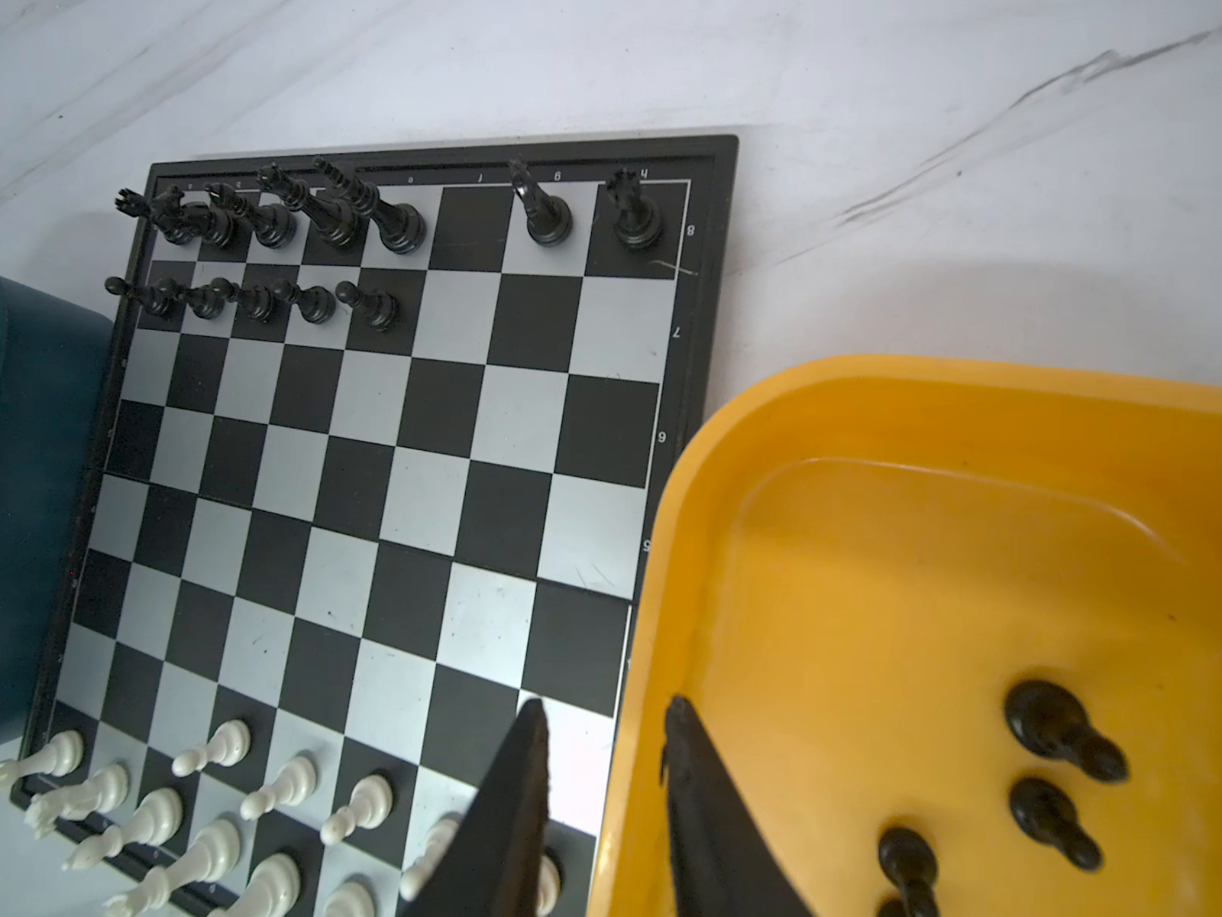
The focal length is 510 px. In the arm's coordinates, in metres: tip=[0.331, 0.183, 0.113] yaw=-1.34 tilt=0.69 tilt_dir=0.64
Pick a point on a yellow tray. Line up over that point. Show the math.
Yellow tray: at (933, 529)
Where the gripper would land: (639, 673)
Error right in the image ≈ 0.084 m
Error up in the image ≈ 0.033 m
Image right, in the arm's axes = (cos(yaw), sin(yaw)) = (cos(-1.34), sin(-1.34)) = (0.229, -0.973)
Image up, in the arm's axes = (-sin(yaw), cos(yaw)) = (0.973, 0.229)
Move = error right × image right + error up × image up = 0.084 × (0.229, -0.973) + 0.033 × (0.973, 0.229) = (0.051, -0.074) m
Target = tip + move = (0.331, 0.183) + (0.051, -0.074) = (0.382, 0.109) m
Distance to move = √(0.051² + (-0.074)²) = 0.090 m
Lined up before moving (within 0.02 m)? 0.090 ≥ 0.02, so no
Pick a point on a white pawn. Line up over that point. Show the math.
White pawn: at (154, 823)
Where the gripper would land: (639, 673)
Error right in the image ≈ -0.219 m
Error up in the image ≈ -0.083 m
Image right, in the arm's axes = (cos(yaw), sin(yaw)) = (cos(-1.34), sin(-1.34)) = (0.229, -0.973)
Image up, in the arm's axes = (-sin(yaw), cos(yaw)) = (0.973, 0.229)
Move = error right × image right + error up × image up = -0.219 × (0.229, -0.973) + (-0.083) × (0.973, 0.229) = (-0.131, 0.194) m
Target = tip + move = (0.331, 0.183) + (-0.131, 0.194) = (0.200, 0.377) m
Distance to move = √((-0.131)² + 0.194²) = 0.234 m
Lined up before moving (within 0.02 m)? 0.234 ≥ 0.02, so no
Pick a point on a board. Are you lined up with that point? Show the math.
Board: at (363, 520)
Where the gripper would land: (639, 673)
Error right in the image ≈ -0.127 m
Error up in the image ≈ 0.035 m
Image right, in the arm's axes = (cos(yaw), sin(yaw)) = (cos(-1.34), sin(-1.34)) = (0.229, -0.973)
Image up, in the arm's axes = (-sin(yaw), cos(yaw)) = (0.973, 0.229)
Move = error right × image right + error up × image up = -0.127 × (0.229, -0.973) + 0.035 × (0.973, 0.229) = (0.005, 0.132) m
Target = tip + move = (0.331, 0.183) + (0.005, 0.132) = (0.336, 0.315) m
Distance to move = √(0.005² + 0.132²) = 0.132 m
Lined up (within 0.02 m)? 0.132 ≥ 0.02, so no
